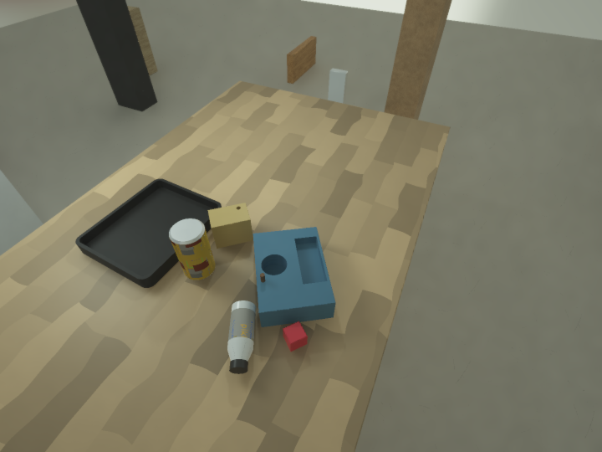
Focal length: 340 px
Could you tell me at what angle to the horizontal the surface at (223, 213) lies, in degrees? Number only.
0
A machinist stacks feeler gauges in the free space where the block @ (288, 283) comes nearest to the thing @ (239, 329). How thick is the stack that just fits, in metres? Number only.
0.007
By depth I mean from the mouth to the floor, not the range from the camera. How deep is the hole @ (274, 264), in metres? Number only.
0.032
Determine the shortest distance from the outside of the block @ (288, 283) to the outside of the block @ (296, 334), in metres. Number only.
0.014
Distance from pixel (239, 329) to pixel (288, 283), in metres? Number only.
0.120
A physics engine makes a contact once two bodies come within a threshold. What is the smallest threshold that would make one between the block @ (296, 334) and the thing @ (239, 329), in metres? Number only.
0.051
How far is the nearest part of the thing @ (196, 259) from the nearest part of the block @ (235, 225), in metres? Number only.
0.028
